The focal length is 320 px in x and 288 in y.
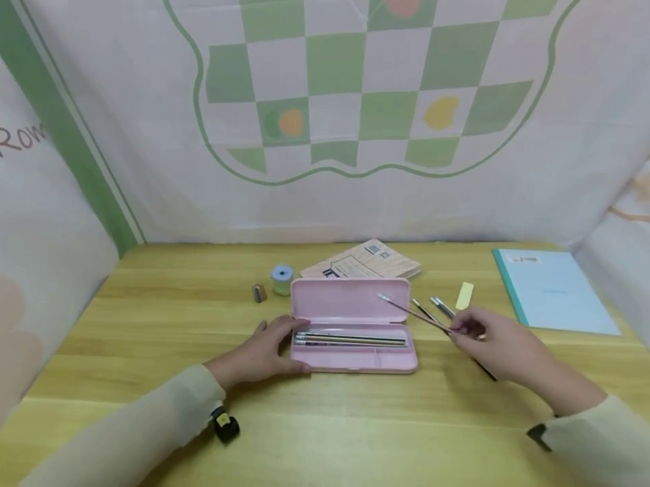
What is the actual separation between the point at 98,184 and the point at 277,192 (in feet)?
1.220

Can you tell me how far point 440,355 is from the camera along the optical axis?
55.4 centimetres

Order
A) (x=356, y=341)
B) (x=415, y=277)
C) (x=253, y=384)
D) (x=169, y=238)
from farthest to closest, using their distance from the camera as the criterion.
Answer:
(x=169, y=238) > (x=415, y=277) > (x=356, y=341) > (x=253, y=384)

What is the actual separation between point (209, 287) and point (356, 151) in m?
0.422

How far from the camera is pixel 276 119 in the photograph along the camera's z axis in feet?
1.759

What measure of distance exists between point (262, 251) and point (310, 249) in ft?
0.376

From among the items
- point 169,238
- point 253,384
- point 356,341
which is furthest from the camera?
point 169,238

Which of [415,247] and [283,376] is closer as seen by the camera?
[283,376]

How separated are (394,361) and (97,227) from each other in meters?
0.641

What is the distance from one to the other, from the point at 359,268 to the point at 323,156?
10.48 inches

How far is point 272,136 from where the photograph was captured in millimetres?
557

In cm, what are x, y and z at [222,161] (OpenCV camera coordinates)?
(-19.4, -17.2, 59.3)

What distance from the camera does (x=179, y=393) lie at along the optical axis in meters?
0.398

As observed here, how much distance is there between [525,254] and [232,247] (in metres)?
0.650

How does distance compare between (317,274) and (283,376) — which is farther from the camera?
(317,274)

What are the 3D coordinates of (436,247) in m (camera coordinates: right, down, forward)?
(0.256, 0.009, 0.779)

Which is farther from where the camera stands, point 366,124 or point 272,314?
point 272,314

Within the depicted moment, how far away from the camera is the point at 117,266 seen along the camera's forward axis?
71.2 centimetres

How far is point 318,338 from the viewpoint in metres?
0.574

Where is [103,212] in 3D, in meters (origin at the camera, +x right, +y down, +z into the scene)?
(-0.477, -0.074, 0.652)

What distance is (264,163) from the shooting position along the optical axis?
0.599 m

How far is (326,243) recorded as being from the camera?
0.792 meters

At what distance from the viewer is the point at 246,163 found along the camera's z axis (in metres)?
0.597
